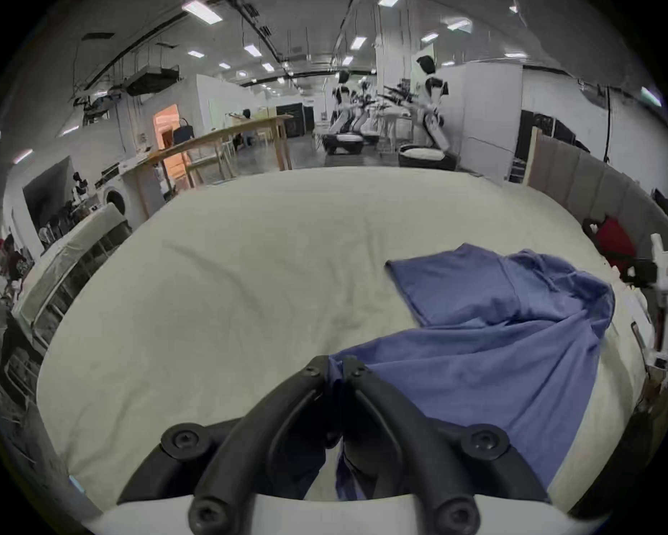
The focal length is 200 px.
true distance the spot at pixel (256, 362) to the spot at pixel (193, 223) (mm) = 518
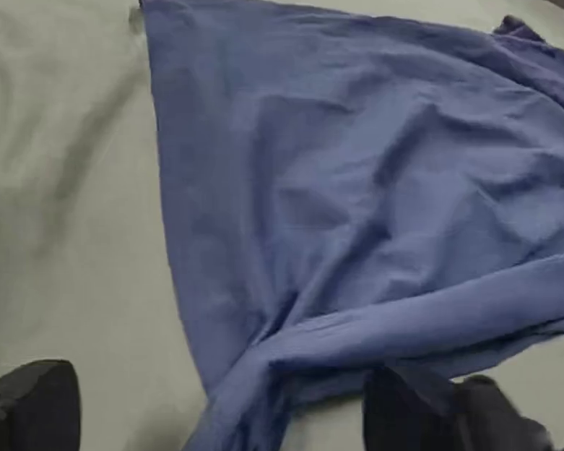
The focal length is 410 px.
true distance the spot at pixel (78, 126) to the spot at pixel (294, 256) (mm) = 145
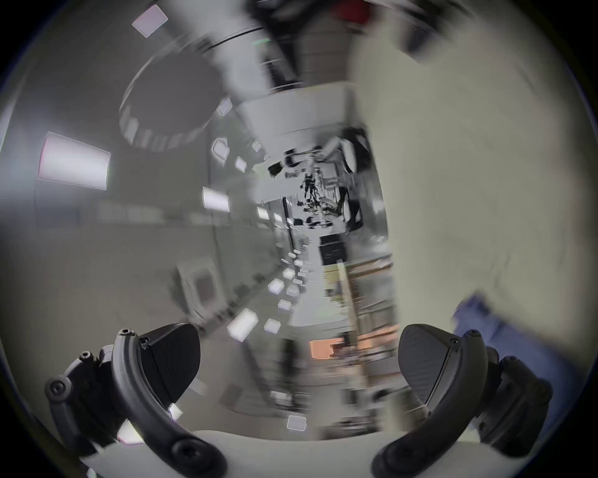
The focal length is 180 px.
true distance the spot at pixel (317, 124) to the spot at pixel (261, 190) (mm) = 3611
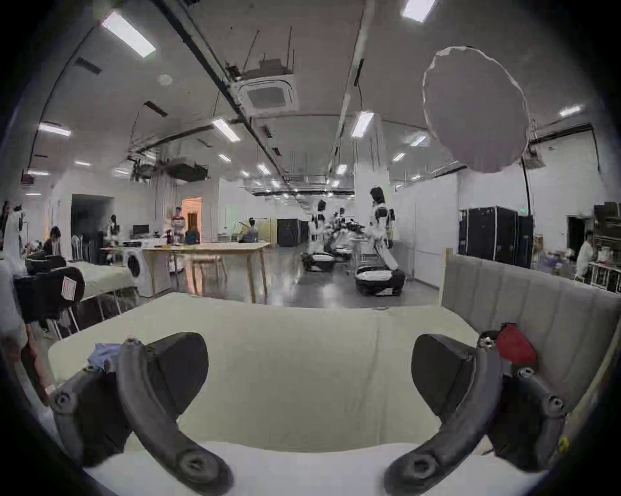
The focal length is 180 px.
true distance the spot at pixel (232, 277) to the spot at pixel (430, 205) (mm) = 3870
